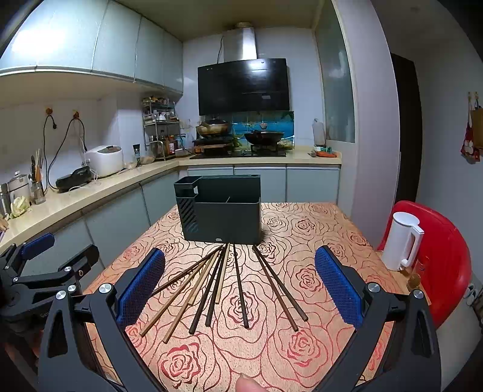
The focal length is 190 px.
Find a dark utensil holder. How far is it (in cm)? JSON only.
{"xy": [219, 208], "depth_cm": 43.7}
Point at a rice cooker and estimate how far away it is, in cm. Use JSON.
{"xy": [106, 161], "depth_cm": 97.2}
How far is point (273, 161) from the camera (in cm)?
122.0
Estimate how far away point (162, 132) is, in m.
1.55
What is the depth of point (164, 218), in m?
0.64
